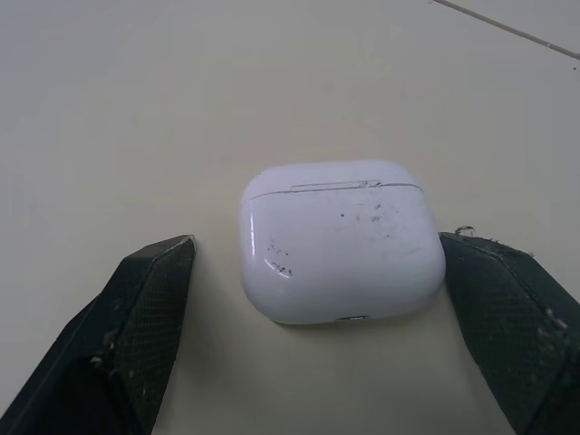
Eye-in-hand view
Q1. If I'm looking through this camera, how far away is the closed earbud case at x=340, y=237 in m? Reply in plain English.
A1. Its depth is about 0.081 m.

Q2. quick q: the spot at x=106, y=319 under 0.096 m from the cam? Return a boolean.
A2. true

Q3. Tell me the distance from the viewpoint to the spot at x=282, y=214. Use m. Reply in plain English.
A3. That's 0.085 m.

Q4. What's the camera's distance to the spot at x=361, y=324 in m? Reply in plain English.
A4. 0.093 m or so.

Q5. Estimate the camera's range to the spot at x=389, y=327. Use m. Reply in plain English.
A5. Roughly 0.093 m from the viewpoint.

